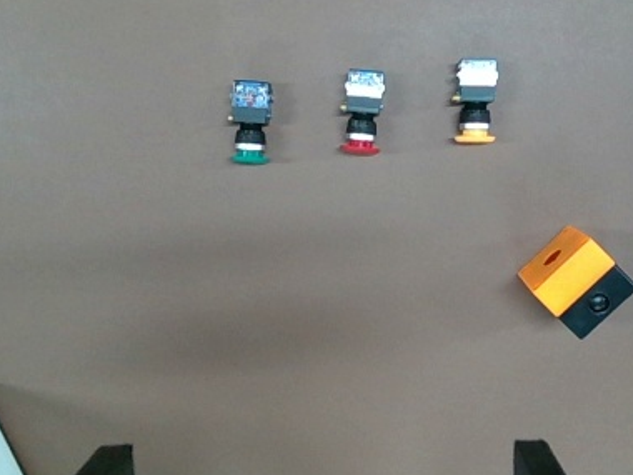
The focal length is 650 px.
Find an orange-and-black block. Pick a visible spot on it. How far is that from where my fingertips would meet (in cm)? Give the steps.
Where the fingertips would meet: pixel (324, 454), depth ~ 16.4 cm
Orange-and-black block: pixel (572, 275), depth ~ 57.8 cm
Ahead = object depth - fingertip depth = 57.8 - 16.4 = 41.4 cm
Right of the fingertips ~ 19.5 cm
Down from the fingertips ~ -0.9 cm
Distance = sqrt(ahead**2 + right**2 + down**2) = sqrt(41.4**2 + 19.5**2 + (-0.9)**2) = 45.8 cm
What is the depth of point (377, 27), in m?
0.622
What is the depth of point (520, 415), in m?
0.682
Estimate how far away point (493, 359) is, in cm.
67.3
